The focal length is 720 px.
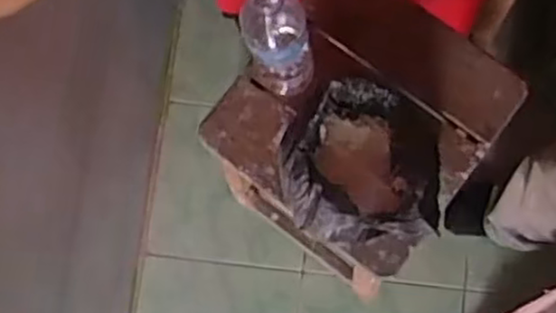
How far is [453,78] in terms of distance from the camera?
2.819 feet

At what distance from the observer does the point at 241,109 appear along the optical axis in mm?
875

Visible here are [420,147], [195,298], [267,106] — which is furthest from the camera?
[195,298]

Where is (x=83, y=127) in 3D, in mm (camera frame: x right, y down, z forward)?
(-315, -47, 1190)

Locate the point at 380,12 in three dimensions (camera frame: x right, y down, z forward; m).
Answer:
(0.126, -0.178, 0.893)

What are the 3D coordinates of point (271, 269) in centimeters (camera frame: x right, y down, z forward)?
(-1.2, 21.1, 135.3)

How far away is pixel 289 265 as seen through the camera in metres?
1.352

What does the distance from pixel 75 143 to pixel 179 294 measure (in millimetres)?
356

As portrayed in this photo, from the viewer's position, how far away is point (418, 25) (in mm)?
888

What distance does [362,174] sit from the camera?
32.50 inches

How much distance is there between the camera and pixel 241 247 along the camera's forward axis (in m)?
1.378

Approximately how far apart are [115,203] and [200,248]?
19.2 centimetres

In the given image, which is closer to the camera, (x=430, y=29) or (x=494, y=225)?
(x=430, y=29)

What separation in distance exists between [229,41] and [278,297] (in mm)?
526

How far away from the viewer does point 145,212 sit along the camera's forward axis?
1.345m

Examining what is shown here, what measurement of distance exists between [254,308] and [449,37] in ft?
2.246

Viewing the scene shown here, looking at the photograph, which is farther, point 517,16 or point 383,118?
point 517,16

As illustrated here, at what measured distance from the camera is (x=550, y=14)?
3.998 ft

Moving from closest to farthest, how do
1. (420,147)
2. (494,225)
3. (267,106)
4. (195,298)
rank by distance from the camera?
(420,147), (267,106), (494,225), (195,298)

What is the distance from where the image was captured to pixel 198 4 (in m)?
1.450

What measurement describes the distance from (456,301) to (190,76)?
0.687m

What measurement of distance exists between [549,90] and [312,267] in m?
0.541

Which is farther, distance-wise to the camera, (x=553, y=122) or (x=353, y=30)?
(x=553, y=122)
